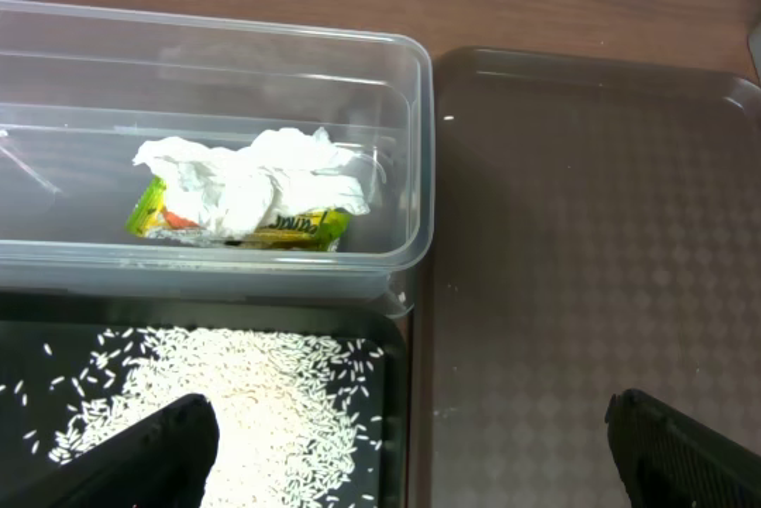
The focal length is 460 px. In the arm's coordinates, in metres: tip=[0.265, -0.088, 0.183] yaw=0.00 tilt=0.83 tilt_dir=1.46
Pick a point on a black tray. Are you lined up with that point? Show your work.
Black tray: at (6, 322)
Spot straight below the gripper: (369, 426)
Error right in the image ~ -0.218 m
Error up in the image ~ 0.055 m
Image right, in the arm's axes = (cos(yaw), sin(yaw)) = (cos(0.00), sin(0.00)) = (1.000, 0.000)
Image up, in the arm's axes = (-sin(yaw), cos(yaw)) = (0.000, 1.000)
Move = error right * image right + error up * image up = -0.218 * (1.000, 0.000) + 0.055 * (0.000, 1.000) = (-0.218, 0.055) m
Target = tip + move = (0.265, -0.088) + (-0.218, 0.055) = (0.047, -0.033) m
Distance to move = sqrt((-0.218)**2 + 0.055**2) = 0.225 m
Lined up (within 0.02 m)? 0.225 >= 0.02, so no
